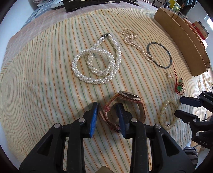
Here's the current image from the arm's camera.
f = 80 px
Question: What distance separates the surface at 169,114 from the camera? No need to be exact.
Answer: About 12 cm from the camera.

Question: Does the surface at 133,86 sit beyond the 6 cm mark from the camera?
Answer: yes

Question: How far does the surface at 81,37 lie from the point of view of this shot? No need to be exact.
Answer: Close to 15 cm.

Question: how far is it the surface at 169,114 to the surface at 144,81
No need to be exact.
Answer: It comes to 9 cm.

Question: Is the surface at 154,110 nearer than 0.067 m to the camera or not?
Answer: no

